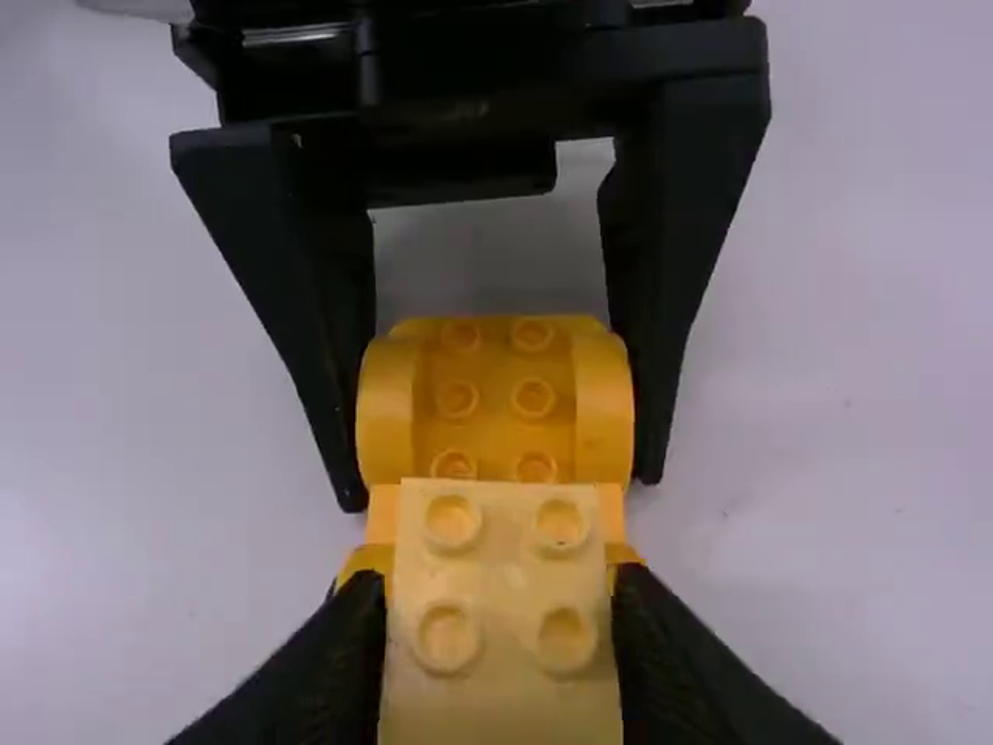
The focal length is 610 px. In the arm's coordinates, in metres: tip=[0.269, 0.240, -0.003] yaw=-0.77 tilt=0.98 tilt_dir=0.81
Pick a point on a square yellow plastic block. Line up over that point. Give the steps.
Square yellow plastic block: at (498, 651)
Where the gripper would land: (502, 602)
Offset right in the picture ≈ -0.001 m
Offset up in the picture ≈ -0.008 m
Picture right, in the arm's axes = (cos(yaw), sin(yaw)) = (cos(-0.77), sin(-0.77)) = (0.718, -0.696)
Picture up, in the arm's axes = (-sin(yaw), cos(yaw)) = (0.696, 0.718)
Move = offset right * picture right + offset up * picture up = -0.001 * (0.718, -0.696) + (-0.008) * (0.696, 0.718) = (-0.006, -0.005) m
New position = tip + move = (0.269, 0.240) + (-0.006, -0.005) = (0.263, 0.235) m
Length of the move = sqrt((-0.006)^2 + (-0.005)^2) = 0.008 m
Lined up before moving (within 0.02 m)? 0.008 < 0.02, so yes
